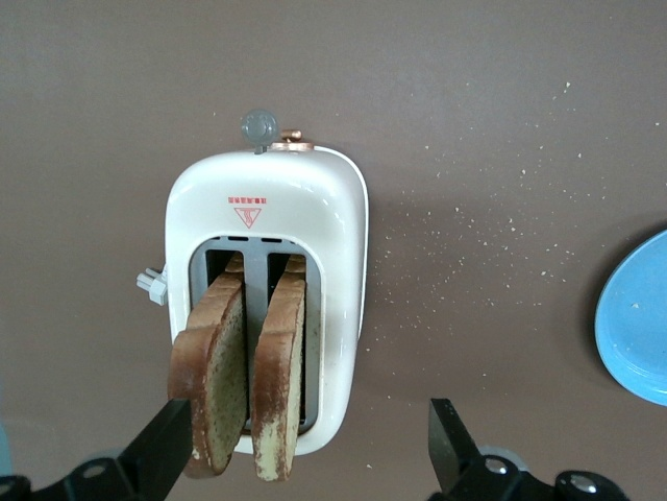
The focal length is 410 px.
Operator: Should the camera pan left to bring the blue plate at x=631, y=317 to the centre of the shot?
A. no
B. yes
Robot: A
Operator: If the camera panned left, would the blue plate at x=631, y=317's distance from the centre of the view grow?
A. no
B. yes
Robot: B
